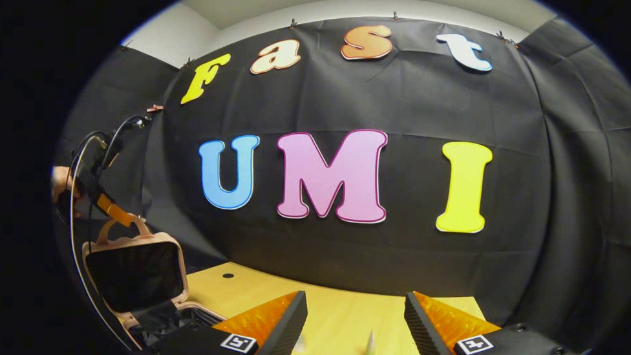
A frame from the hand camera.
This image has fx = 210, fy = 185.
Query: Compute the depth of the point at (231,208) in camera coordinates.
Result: 30.0in
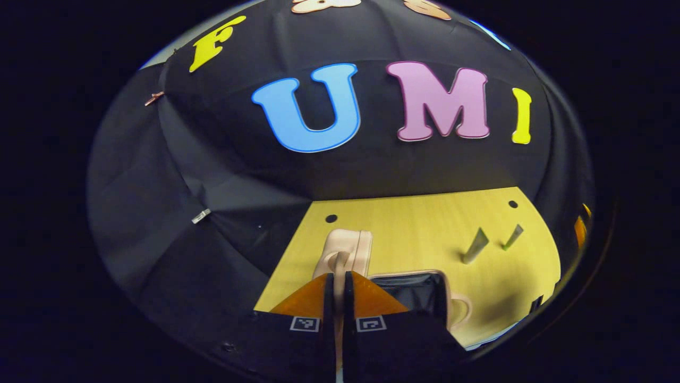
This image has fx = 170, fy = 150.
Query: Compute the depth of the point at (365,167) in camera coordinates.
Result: 24.0in
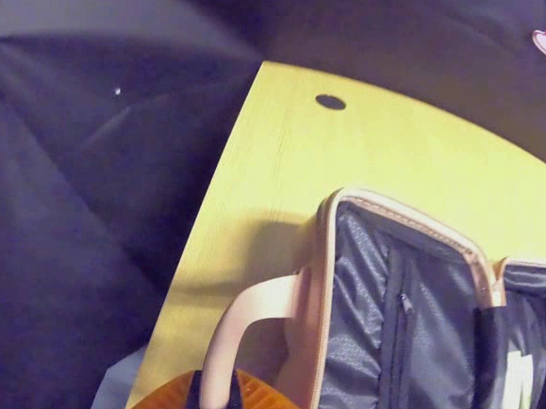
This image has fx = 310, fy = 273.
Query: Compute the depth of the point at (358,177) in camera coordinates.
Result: 16.1in
